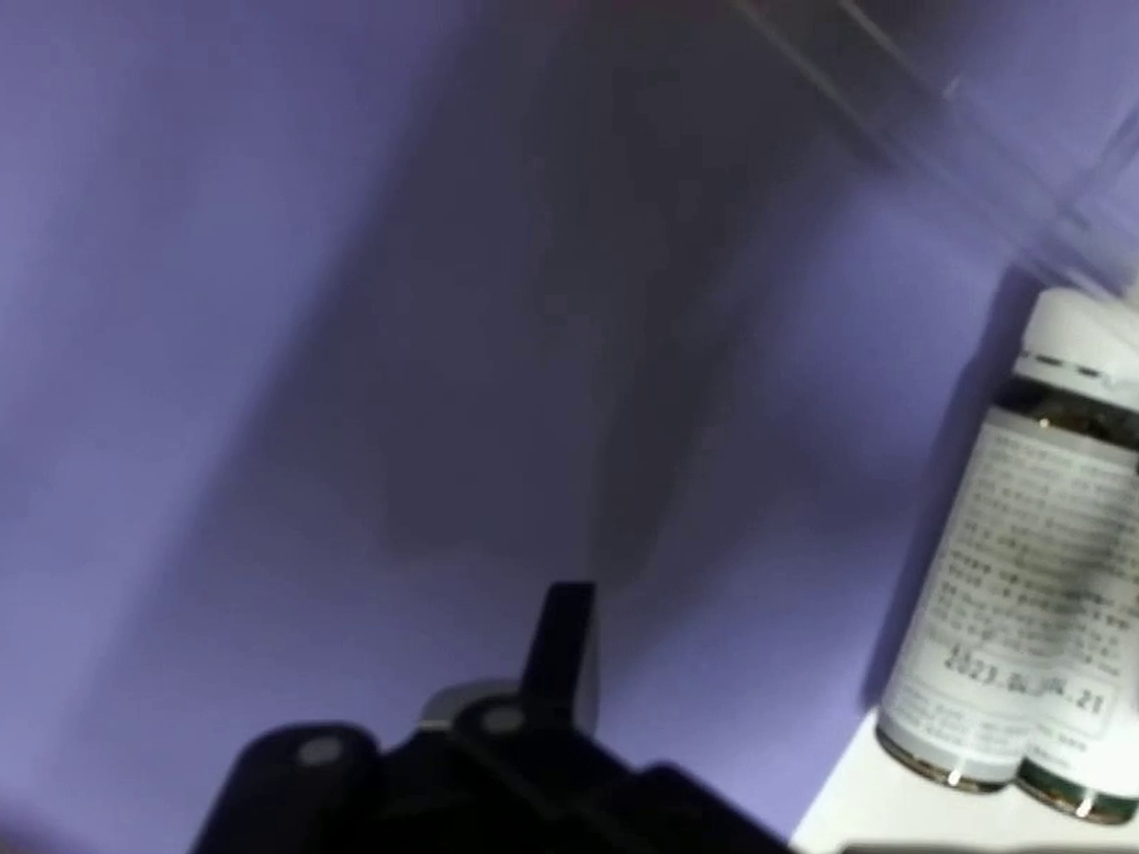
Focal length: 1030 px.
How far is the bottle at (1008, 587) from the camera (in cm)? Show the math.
Physical span ~ 8.4 cm
Opposite edges: (936, 780), (1115, 304)
Span in the image = sqrt((1115 - 936)**2 + (780 - 304)**2) = 509 px
Distance = focal length * physical span / span in the image = 1030 * 8.4 / 509 = 17.0 cm
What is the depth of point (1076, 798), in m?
0.171
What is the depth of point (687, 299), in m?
0.164
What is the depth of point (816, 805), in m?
0.185
